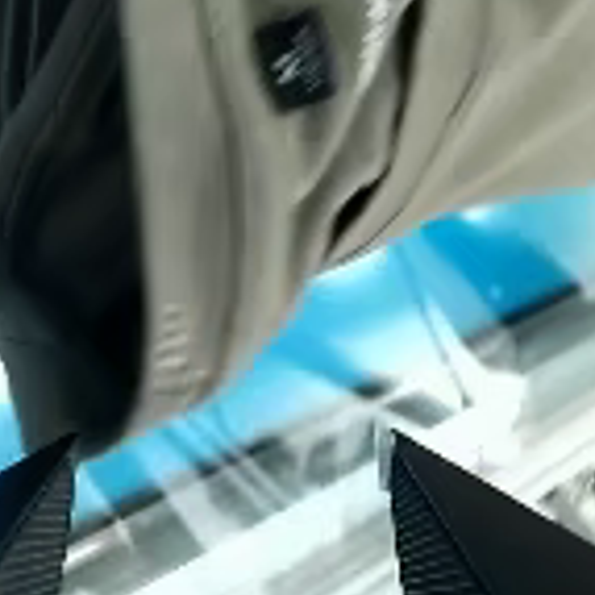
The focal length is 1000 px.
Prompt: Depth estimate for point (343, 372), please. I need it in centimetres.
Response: 40.3 cm

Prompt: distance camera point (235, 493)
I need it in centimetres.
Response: 39.0 cm

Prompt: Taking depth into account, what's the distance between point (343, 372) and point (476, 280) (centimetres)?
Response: 7.9 cm

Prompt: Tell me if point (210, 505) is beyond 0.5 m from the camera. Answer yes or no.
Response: No

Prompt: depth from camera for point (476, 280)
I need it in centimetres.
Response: 44.0 cm

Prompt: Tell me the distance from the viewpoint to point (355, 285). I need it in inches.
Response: 14.8 in

